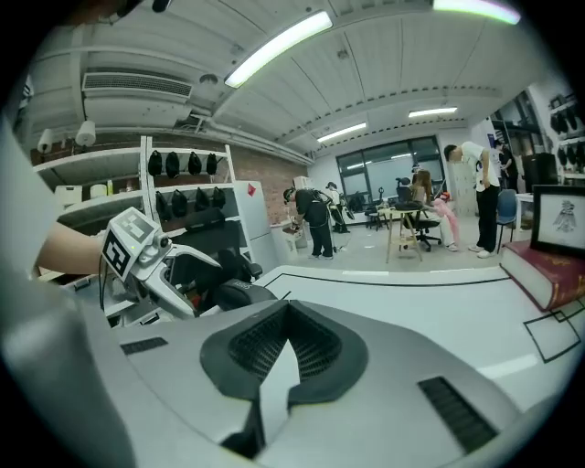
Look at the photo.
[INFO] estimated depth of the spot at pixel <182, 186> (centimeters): 112.2
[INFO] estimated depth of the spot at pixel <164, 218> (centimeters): 96.3
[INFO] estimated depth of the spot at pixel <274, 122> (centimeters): 253.6
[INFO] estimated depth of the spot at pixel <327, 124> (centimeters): 259.9
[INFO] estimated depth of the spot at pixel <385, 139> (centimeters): 333.7
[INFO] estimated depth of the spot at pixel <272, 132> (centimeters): 289.5
